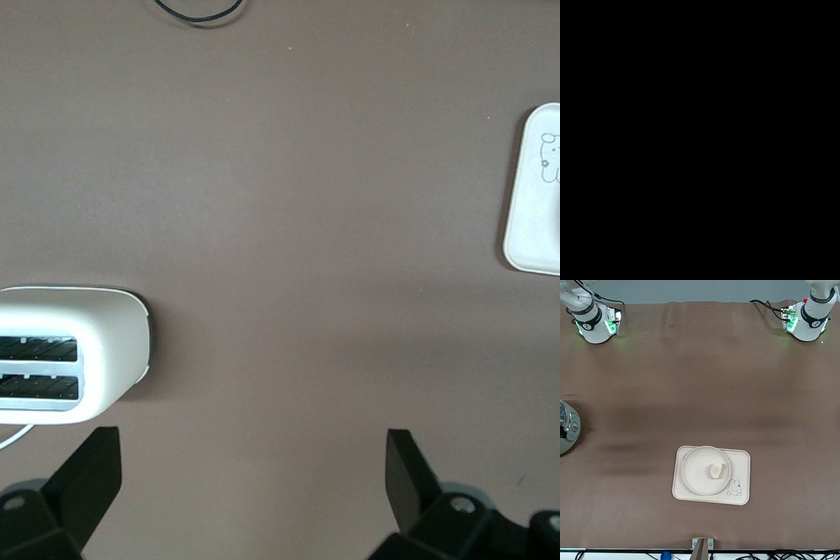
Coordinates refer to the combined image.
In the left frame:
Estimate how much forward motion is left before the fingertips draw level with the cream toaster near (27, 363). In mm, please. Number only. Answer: 329
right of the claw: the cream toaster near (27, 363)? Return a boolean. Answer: False
